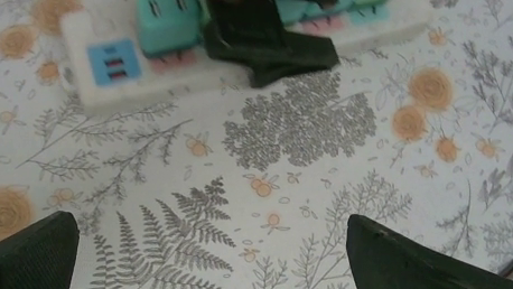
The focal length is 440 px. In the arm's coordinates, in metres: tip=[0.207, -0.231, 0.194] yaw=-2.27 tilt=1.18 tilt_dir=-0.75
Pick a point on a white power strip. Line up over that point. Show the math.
White power strip: at (104, 26)
Going straight down, the gripper lands at: (182, 267)
Offset right in the image ≈ -0.066 m
Offset up in the image ≈ 0.184 m
Image right, in the arm's axes = (cos(yaw), sin(yaw)) = (cos(-2.27), sin(-2.27)) = (-0.644, -0.765)
Image up, in the arm's axes = (-sin(yaw), cos(yaw)) = (0.765, -0.644)
Move = offset right · image right + offset up · image up = -0.066 · (-0.644, -0.765) + 0.184 · (0.765, -0.644) = (0.183, -0.068) m
Target = tip + move = (0.207, -0.231) + (0.183, -0.068) = (0.390, -0.299) m
Length of the move = √(0.183² + (-0.068)²) = 0.195 m
Lined up already (within 0.02 m)? 0.195 ≥ 0.02, so no
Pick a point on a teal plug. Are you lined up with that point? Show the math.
Teal plug: at (169, 15)
Going straight down, the gripper lands at: (182, 267)
Offset right in the image ≈ -0.015 m
Offset up in the image ≈ 0.158 m
Image right, in the arm's axes = (cos(yaw), sin(yaw)) = (cos(-2.27), sin(-2.27)) = (-0.644, -0.765)
Image up, in the arm's axes = (-sin(yaw), cos(yaw)) = (0.765, -0.644)
Move = offset right · image right + offset up · image up = -0.015 · (-0.644, -0.765) + 0.158 · (0.765, -0.644) = (0.131, -0.090) m
Target = tip + move = (0.207, -0.231) + (0.131, -0.090) = (0.338, -0.321) m
Length of the move = √(0.131² + (-0.090)²) = 0.159 m
Lined up (within 0.02 m)? 0.159 ≥ 0.02, so no
